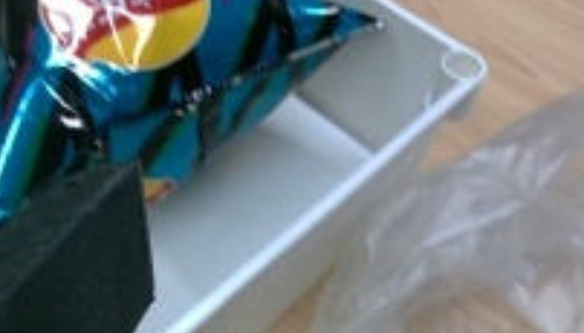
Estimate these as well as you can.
whether the spot at x=198, y=331 is farther from the viewer than the plastic bag at pixel x=559, y=279
Answer yes or no.

No.

how far between the tray at pixel x=388, y=111 and the plastic bag at pixel x=559, y=279
Give it in millimeters. A rough figure will do.

That's roughly 109 mm.

Now find how far the spot at x=394, y=166 is from the spot at x=501, y=180. Give it in millimeters. A rough figure will do.

~43 mm

Camera-to-spot at x=224, y=218 range? Give it in millimeters. A rough figure will do.

Close to 289 mm.

